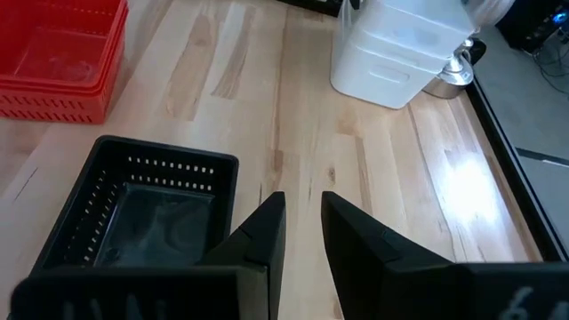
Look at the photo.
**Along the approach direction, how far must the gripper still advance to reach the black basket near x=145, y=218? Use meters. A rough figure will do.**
approx. 0.12 meters

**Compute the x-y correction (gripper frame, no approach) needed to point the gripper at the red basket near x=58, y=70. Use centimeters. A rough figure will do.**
25 centimeters left and 4 centimeters up

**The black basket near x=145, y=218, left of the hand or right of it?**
left

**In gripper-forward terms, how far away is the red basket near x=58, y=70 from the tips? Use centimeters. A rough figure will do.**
approx. 23 centimeters

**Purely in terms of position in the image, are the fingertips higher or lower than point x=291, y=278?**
higher

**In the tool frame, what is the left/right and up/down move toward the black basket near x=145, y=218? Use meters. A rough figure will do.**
0.13 meters left and 0.08 meters down

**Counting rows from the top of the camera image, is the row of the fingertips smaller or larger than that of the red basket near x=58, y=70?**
larger

